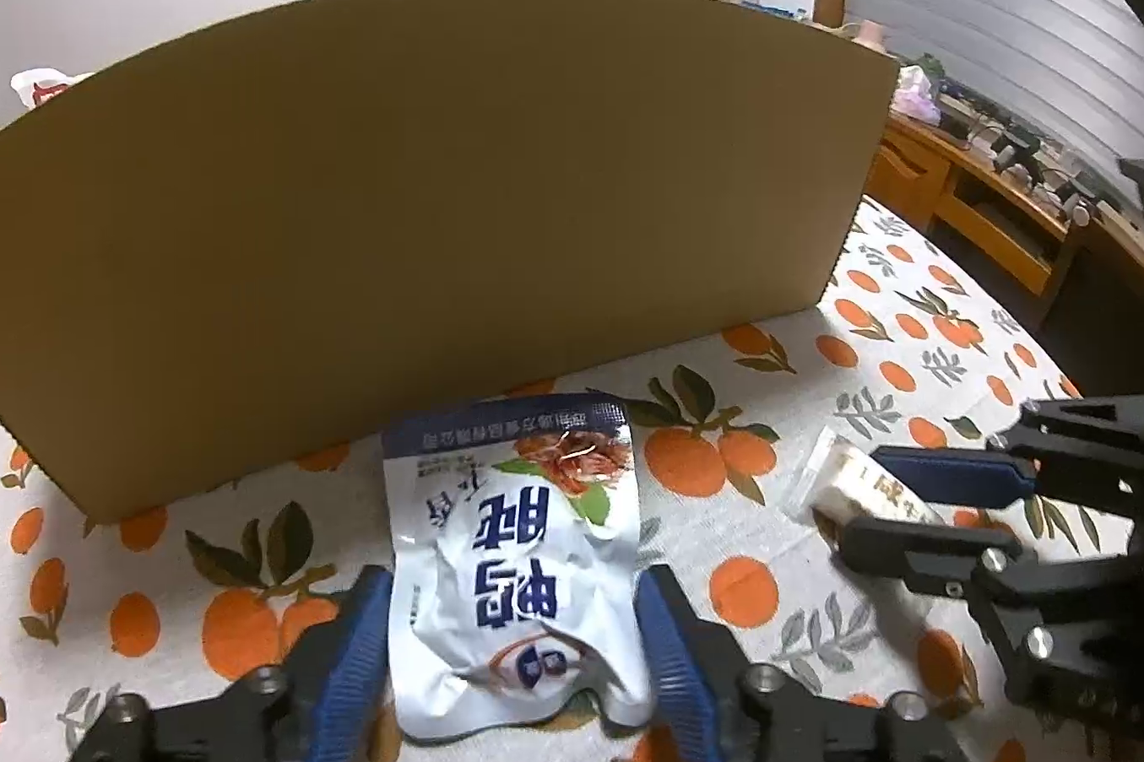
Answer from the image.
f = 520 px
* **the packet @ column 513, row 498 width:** 2.3 inches.
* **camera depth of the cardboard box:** 3.7 inches.
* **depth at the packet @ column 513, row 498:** 4.9 inches.
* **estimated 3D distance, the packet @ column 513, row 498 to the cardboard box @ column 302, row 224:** 3.1 inches.
